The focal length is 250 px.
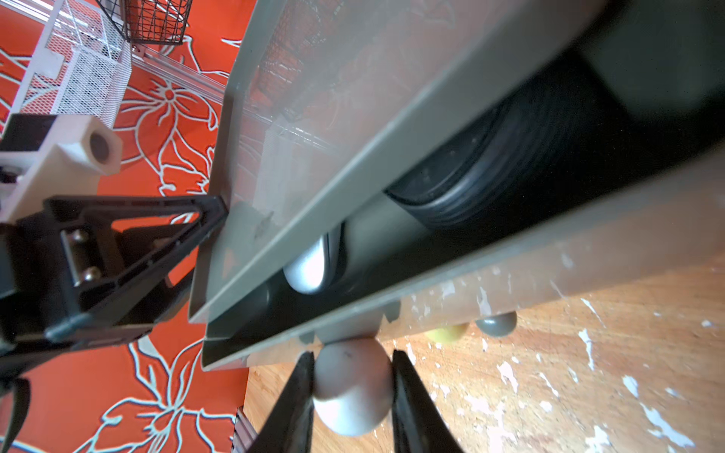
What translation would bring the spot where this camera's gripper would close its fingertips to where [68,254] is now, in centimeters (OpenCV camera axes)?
(-14.6, -3.5, 3.2)

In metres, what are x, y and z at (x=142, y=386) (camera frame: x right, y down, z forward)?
(-0.436, 0.315, 0.519)

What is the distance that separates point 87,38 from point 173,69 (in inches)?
5.35

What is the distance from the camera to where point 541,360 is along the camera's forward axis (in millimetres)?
192

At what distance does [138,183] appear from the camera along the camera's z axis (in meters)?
0.558

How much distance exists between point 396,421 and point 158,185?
69.5 centimetres

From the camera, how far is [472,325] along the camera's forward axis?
0.235m

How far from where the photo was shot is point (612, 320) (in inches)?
6.56

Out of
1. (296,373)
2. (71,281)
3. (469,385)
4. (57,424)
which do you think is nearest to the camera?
(296,373)

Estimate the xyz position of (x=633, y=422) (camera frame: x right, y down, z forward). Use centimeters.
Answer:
(16.7, 11.2, 15.2)

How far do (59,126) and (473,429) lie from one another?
1.193 feet

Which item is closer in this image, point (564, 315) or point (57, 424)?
point (564, 315)

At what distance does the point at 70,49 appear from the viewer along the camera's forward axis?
0.464m

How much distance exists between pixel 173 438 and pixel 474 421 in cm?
64.7

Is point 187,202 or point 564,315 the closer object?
point 187,202

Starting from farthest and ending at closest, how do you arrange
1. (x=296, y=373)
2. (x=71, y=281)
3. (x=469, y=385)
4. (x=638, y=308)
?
(x=469, y=385), (x=638, y=308), (x=71, y=281), (x=296, y=373)

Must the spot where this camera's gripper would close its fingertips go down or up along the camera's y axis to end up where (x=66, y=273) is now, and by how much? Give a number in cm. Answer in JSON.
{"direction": "up", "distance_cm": 2.7}

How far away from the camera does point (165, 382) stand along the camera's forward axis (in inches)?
21.41

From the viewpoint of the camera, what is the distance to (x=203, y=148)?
645mm

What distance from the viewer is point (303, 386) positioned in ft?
0.247

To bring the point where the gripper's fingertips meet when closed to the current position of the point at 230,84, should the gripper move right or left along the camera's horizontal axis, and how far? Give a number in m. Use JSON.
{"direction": "left", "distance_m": 0.103}

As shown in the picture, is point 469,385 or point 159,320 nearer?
point 159,320

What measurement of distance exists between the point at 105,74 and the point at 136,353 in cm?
52.3

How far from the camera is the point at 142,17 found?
0.463 metres

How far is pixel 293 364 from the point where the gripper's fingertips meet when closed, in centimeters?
44.3

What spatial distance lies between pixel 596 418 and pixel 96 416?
743mm

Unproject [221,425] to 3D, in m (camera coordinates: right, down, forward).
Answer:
(-0.316, 0.446, 0.597)
